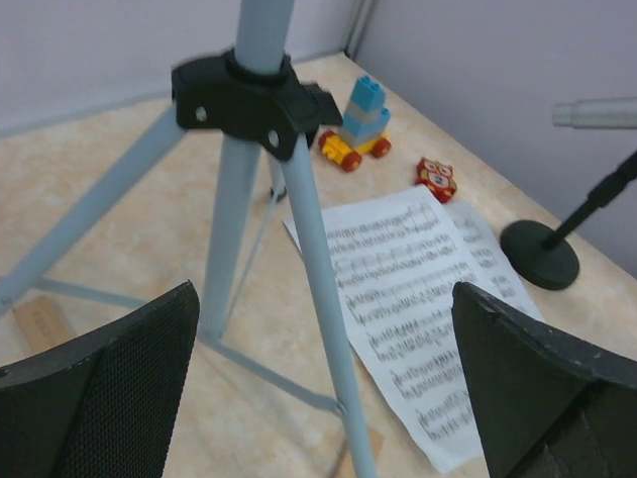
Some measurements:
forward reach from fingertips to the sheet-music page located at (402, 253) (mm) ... 237
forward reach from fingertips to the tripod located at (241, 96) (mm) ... 71
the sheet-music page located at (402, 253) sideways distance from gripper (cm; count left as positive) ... -9.0
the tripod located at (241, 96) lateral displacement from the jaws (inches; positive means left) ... +1.3
